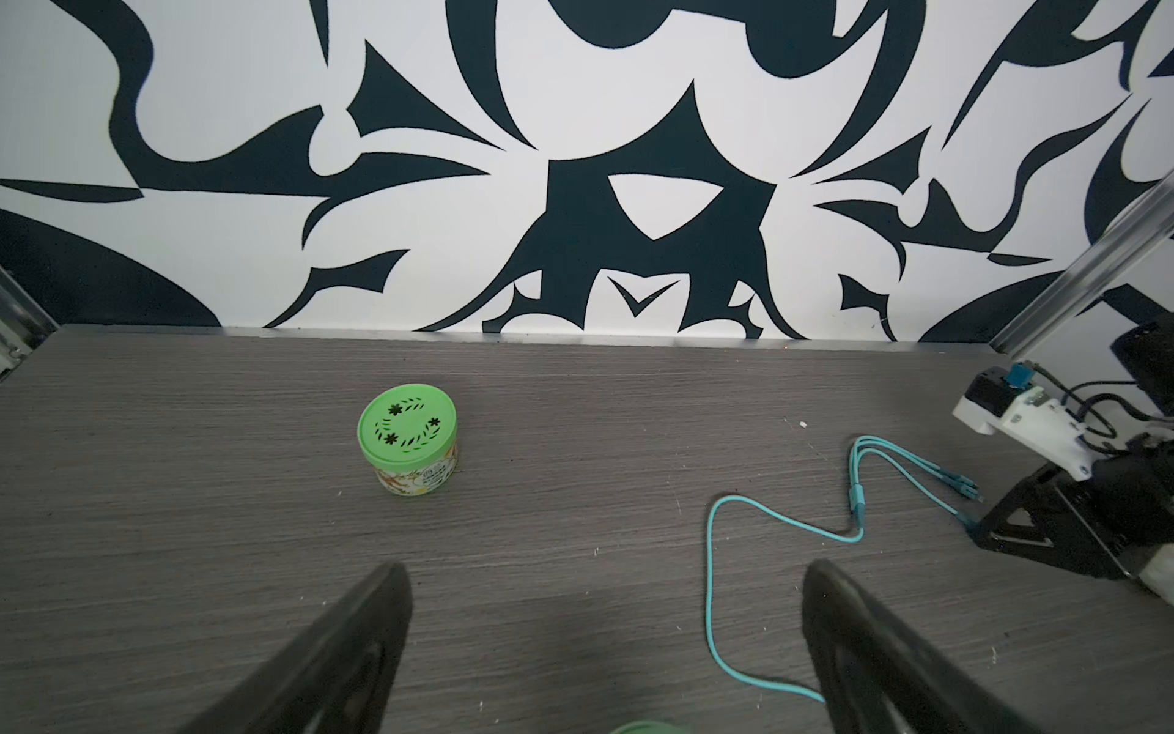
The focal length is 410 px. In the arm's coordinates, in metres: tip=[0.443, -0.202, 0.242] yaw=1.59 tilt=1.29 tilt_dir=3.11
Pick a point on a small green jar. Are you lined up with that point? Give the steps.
Small green jar: at (407, 444)
Where the gripper would land if it went straight down: (535, 731)
Offset right in the image ≈ -0.110 m
Offset up in the image ≈ 0.141 m
Image right, in the arm's axes = (cos(yaw), sin(yaw)) = (cos(1.59), sin(1.59)) = (-0.019, 1.000)
Image up, in the arm's axes = (-sin(yaw), cos(yaw)) = (-1.000, -0.019)
Move = offset right × image right + offset up × image up = -0.110 × (-0.019, 1.000) + 0.141 × (-1.000, -0.019) = (-0.139, -0.113) m
Target = tip + move = (0.443, -0.202) + (-0.139, -0.113) = (0.304, -0.315) m
Distance to move = √((-0.139)² + (-0.113)²) = 0.179 m
Lined up (within 0.02 m)? 0.179 ≥ 0.02, so no
